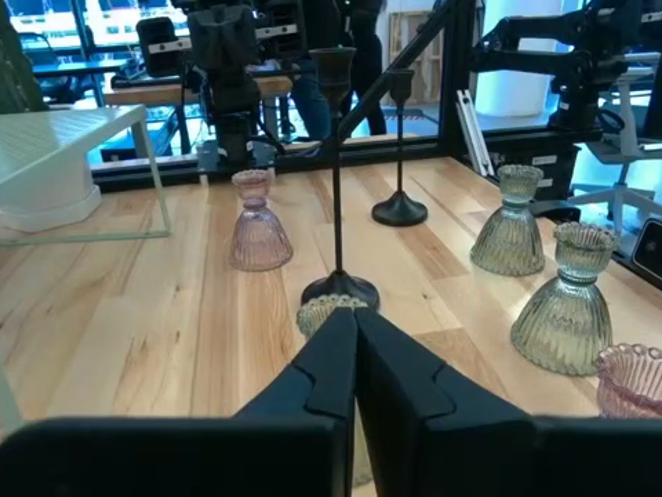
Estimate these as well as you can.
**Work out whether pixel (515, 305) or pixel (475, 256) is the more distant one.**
The more distant is pixel (475, 256).

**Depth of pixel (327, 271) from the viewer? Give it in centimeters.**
Approximately 45.7 cm.

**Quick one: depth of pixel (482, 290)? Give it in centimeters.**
That's 41.5 cm.

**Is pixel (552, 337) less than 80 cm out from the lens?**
Yes

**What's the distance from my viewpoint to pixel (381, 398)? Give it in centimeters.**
7.8 cm or so.

